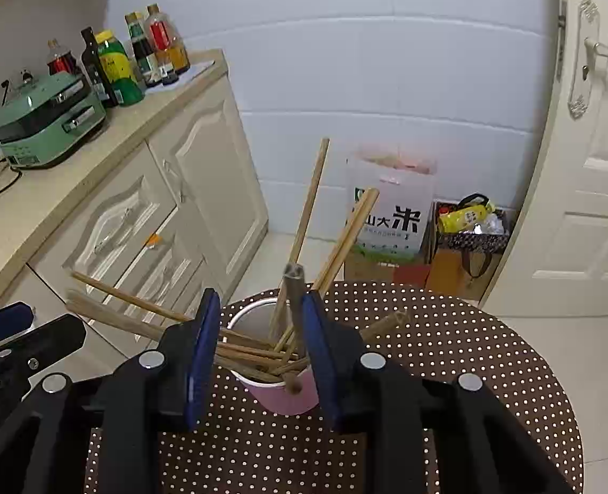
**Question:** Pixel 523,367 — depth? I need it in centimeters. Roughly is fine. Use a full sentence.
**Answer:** Measured from the camera, pixel 523,367 is 29 cm away.

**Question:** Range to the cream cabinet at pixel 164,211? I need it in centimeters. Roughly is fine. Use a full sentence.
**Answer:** The distance from the camera to the cream cabinet at pixel 164,211 comes out to 79 cm.

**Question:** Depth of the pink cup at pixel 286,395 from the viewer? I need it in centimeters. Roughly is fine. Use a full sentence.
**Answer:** The distance between the lens and the pink cup at pixel 286,395 is 25 cm.

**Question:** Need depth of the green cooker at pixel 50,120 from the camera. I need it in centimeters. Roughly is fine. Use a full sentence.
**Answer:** The depth of the green cooker at pixel 50,120 is 52 cm.

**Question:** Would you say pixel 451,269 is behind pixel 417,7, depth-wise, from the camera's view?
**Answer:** Yes.

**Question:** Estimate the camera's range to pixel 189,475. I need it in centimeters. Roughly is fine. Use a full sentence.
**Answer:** Pixel 189,475 has a depth from the camera of 26 cm.

